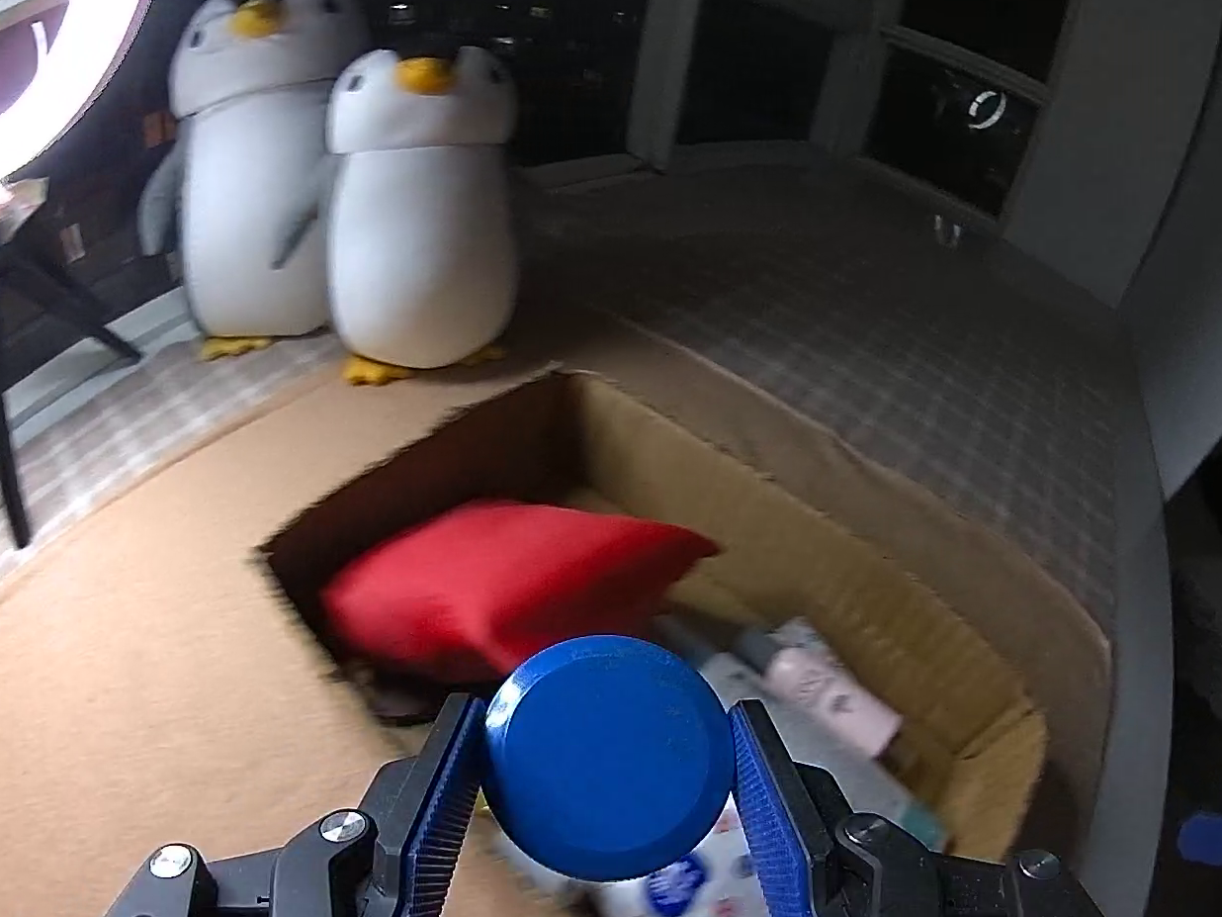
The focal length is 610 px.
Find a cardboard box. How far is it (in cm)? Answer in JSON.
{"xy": [561, 439], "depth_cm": 30.5}
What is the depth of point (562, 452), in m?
0.310
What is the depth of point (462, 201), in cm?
29.2
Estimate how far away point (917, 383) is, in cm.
45.7
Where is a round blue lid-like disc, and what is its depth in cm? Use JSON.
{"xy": [610, 747], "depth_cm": 11.2}
